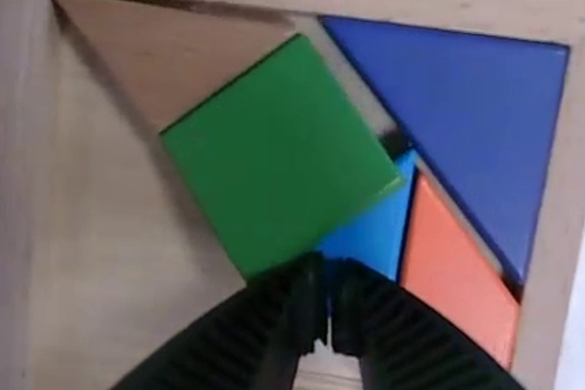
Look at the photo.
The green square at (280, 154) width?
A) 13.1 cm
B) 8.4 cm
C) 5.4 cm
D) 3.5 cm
D) 3.5 cm
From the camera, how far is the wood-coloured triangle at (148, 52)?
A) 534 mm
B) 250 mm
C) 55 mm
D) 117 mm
D) 117 mm
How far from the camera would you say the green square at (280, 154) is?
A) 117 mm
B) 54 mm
A) 117 mm
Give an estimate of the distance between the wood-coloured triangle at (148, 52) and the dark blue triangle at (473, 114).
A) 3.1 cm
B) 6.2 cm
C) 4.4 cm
B) 6.2 cm
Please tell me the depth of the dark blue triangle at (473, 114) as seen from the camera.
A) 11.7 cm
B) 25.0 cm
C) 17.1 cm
A) 11.7 cm
